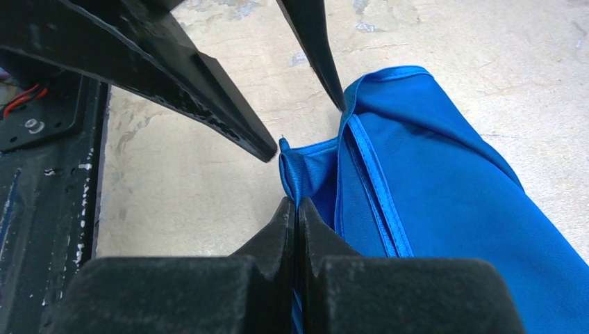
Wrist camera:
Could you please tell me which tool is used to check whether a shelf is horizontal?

A spirit level

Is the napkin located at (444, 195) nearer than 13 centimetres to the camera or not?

no

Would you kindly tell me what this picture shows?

A close-up view shows dark gripper fingers beside a folded blue cloth on a pale, worn surface.

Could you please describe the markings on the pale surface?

Faint scuffs and speckled stains

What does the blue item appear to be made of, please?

Fabric

